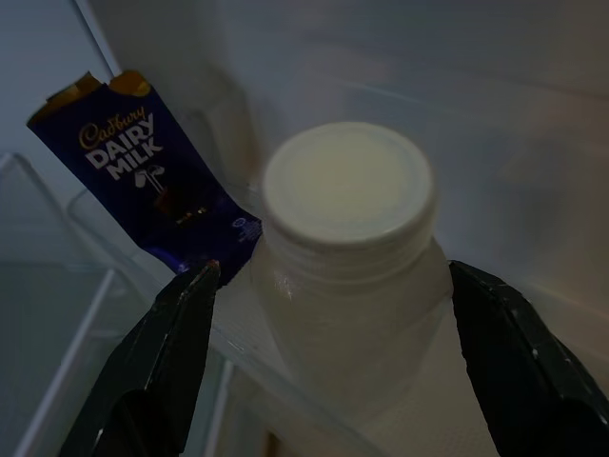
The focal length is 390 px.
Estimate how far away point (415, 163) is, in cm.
8.8
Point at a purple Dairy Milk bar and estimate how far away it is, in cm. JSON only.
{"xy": [112, 132], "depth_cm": 15.1}
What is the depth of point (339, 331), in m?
0.100
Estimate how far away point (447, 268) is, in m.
0.118
